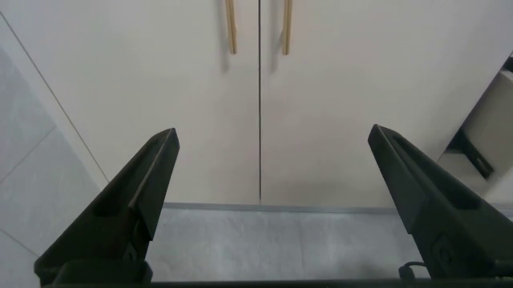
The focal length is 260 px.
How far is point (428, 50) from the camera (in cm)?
40.1
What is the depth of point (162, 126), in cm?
50.4
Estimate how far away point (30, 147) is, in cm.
47.0
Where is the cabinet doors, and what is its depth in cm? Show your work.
Position in the image: (337, 104)
Edge pixels: (261, 103), (475, 103)
Size in the image = 475 - 261 = 214 px
Actual size: about 38.8 cm
Depth = focal length * actual size / size in the image = 260 * 38.8 / 214 = 47.1 cm
